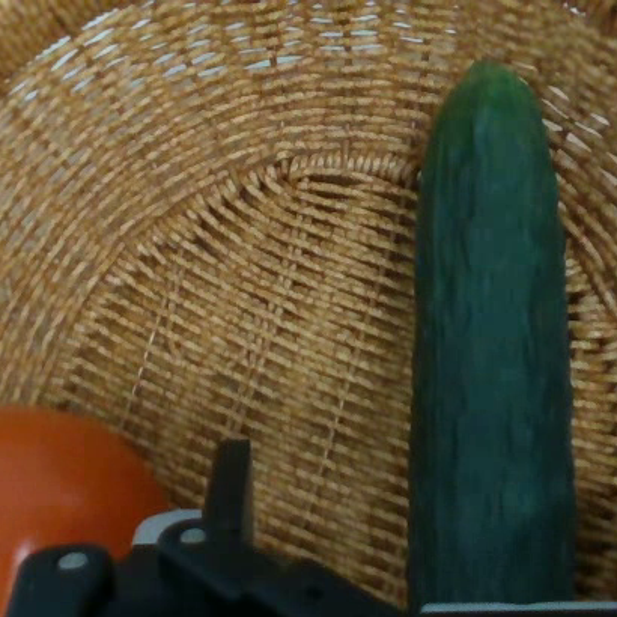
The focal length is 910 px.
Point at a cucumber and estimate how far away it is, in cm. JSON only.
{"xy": [489, 458], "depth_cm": 20.6}
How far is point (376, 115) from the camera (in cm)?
26.7
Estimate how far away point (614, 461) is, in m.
0.238
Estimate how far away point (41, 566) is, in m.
0.130
